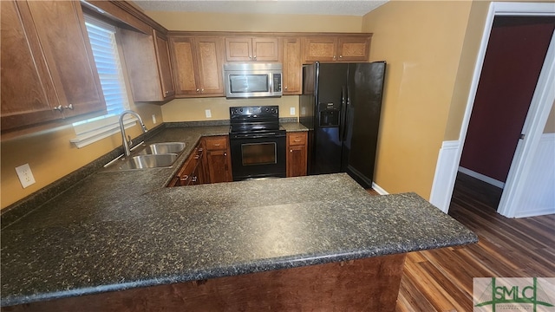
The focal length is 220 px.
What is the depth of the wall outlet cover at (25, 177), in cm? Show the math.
Edge pixels: (20, 165), (29, 186)
Physical size ≈ 12.3 cm
Apparent size = √((29 - 20)² + (186 - 165)²) = 23 px
Depth = focal length × physical size / apparent size = 220 × 12.3 / 23 = 117.7 cm
